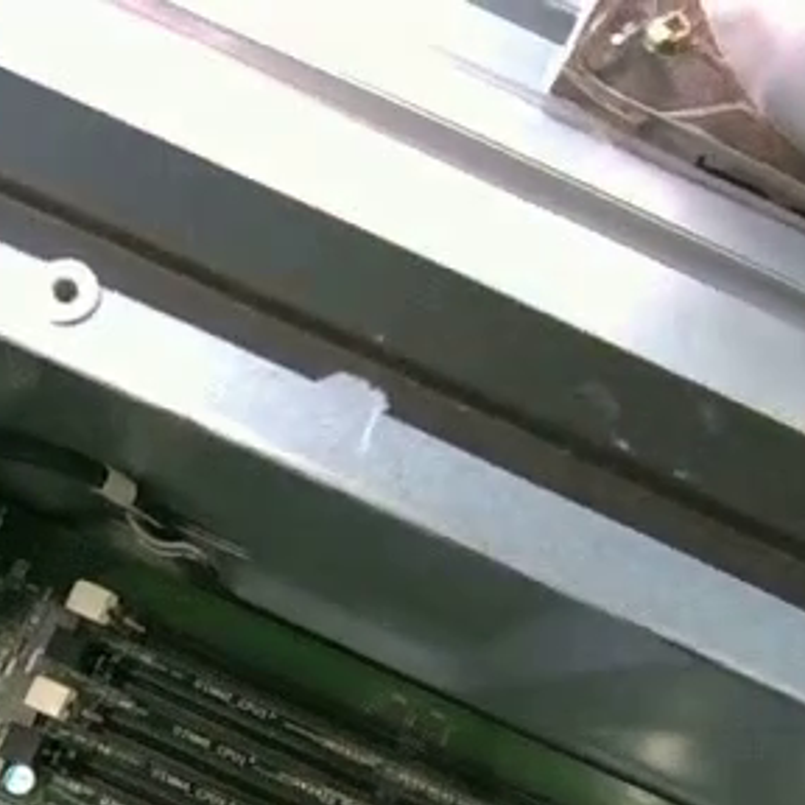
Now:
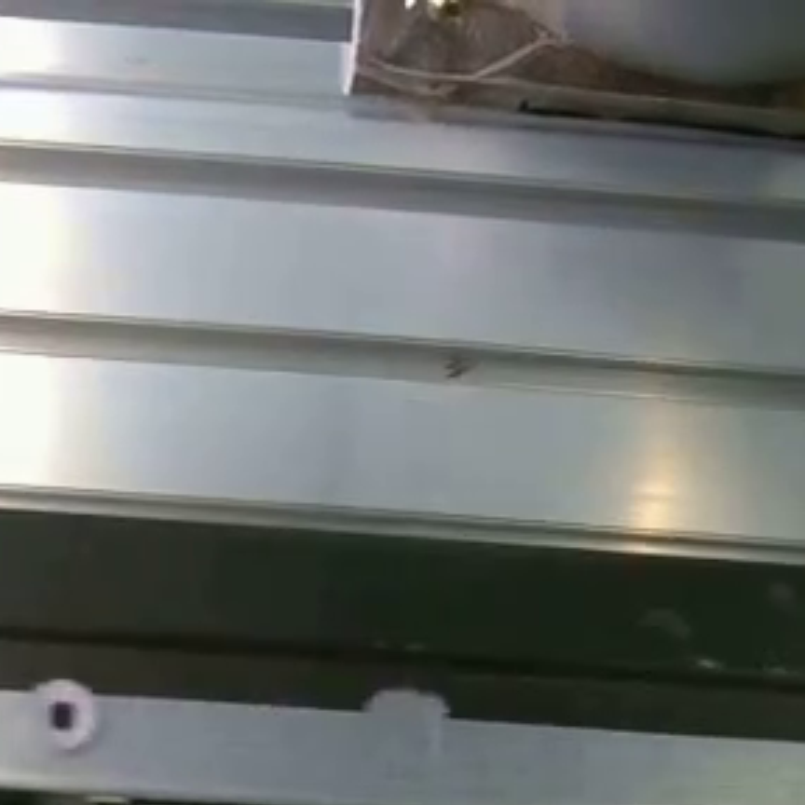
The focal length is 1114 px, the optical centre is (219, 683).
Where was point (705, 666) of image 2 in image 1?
[621, 448]
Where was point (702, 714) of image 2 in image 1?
[604, 494]
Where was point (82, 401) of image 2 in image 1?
hidden
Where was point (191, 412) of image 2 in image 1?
hidden
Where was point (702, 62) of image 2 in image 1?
out of view
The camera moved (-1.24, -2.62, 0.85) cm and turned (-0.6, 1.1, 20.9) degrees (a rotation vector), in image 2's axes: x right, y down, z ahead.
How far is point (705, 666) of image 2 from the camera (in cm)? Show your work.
Same point in image 1: (621, 448)
Lens distortion: small
Without the rotation = (621, 448) rotated by (0.6, -1.1, -20.9) degrees = (487, 314)
Shift in y = 314 - 666 = -352 px
Pixels from centre = 314 - 683 = -369 px
Depth = (focal length × move down - pixels from centre × move ahead) / shift = (1114 × (-2.62) - (-369) × 0.85) / (-352) = (-2918.68 - (-313.65)) / (-352) = -2605.03 / (-352) = 7.4 cm
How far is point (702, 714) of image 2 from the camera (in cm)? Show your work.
Same point in image 1: (604, 494)
Lens distortion: small
Without the rotation = (604, 494) rotated by (0.6, -1.1, -20.9) degrees = (487, 363)
Shift in y = 363 - 714 = -351 px
Pixels from centre = 363 - 683 = -320 px
Depth = (focal length × move down - pixels from centre × move ahead) / shift = (1114 × (-2.62) - (-320) × 0.85) / (-351) = (-2918.68 - (-272)) / (-351) = -2646.68 / (-351) = 7.5 cm
